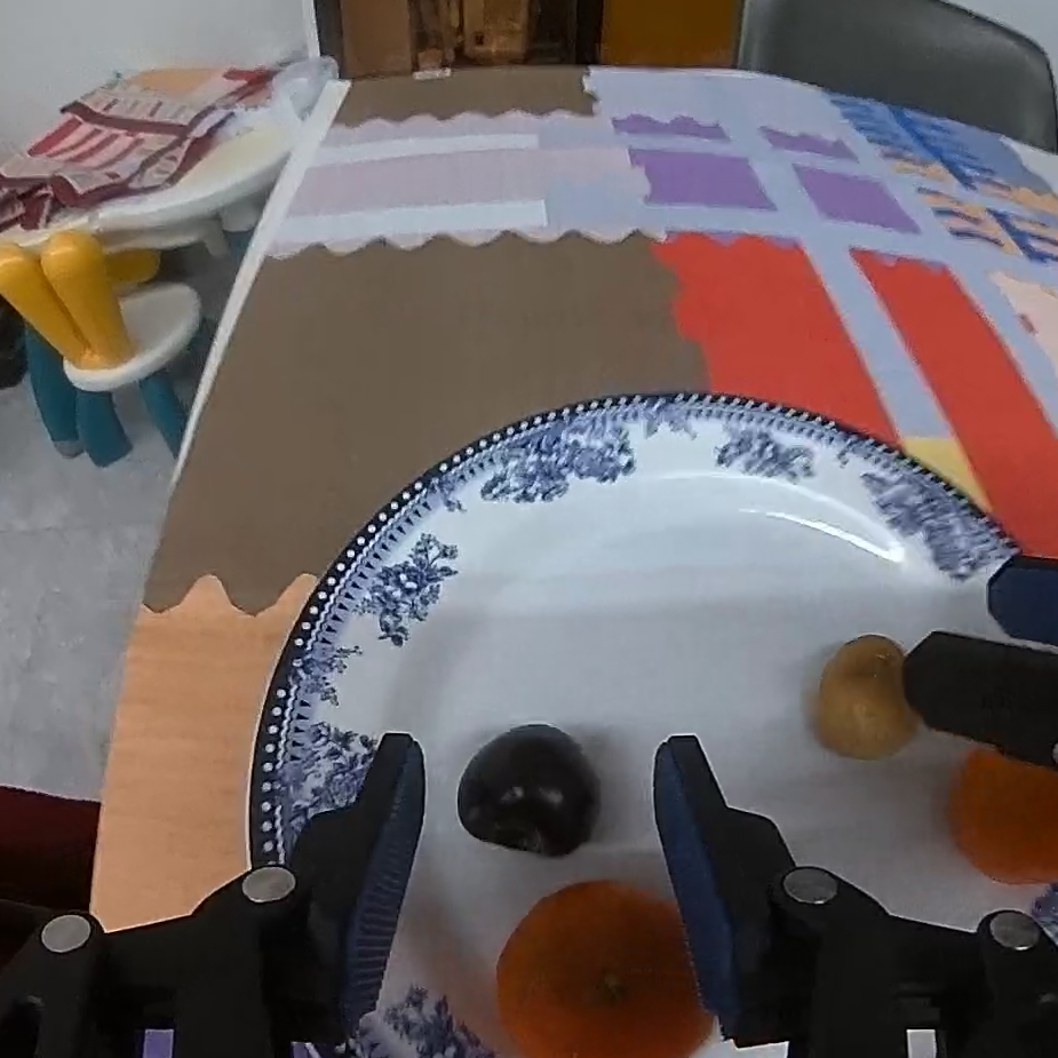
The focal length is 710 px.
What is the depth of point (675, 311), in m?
0.246
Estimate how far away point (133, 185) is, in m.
0.798
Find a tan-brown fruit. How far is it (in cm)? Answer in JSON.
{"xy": [862, 695], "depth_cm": 14.2}
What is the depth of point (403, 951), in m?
0.125
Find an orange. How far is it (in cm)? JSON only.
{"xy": [602, 983], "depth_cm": 10.0}
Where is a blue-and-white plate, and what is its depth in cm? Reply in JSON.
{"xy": [639, 531], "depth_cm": 18.6}
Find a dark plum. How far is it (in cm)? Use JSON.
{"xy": [527, 788], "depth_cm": 12.9}
